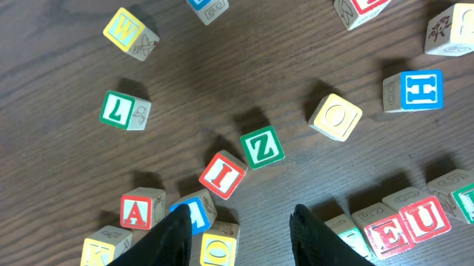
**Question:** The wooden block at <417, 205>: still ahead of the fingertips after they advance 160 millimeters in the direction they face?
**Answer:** No

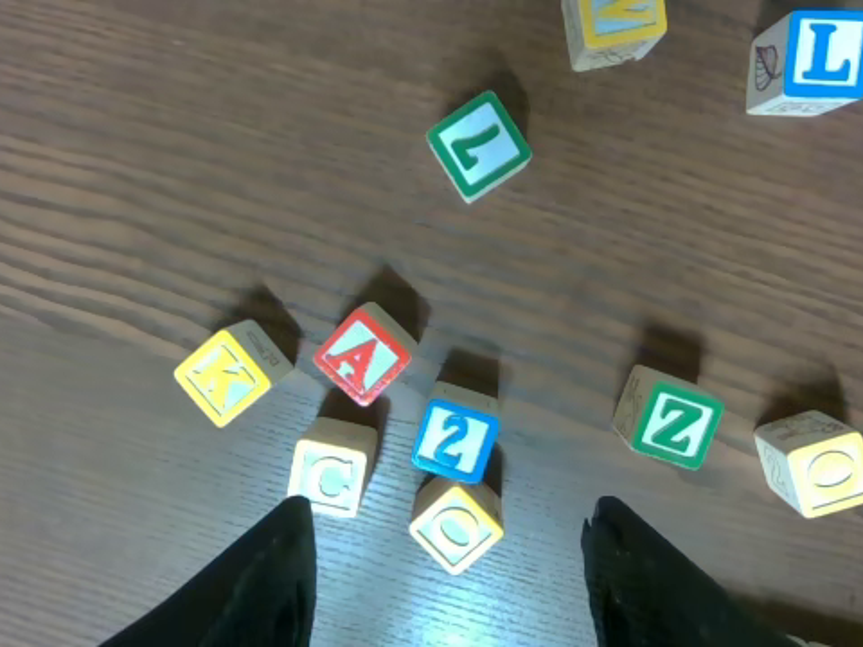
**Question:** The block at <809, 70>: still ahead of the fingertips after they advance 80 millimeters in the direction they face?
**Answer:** Yes

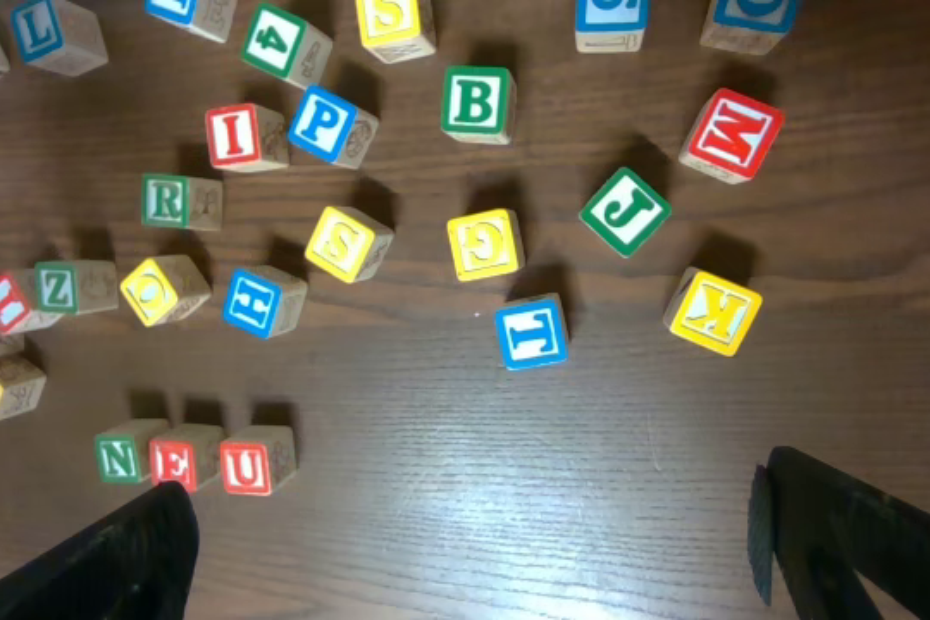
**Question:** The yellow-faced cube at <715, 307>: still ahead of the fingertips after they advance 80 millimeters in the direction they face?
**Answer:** Yes

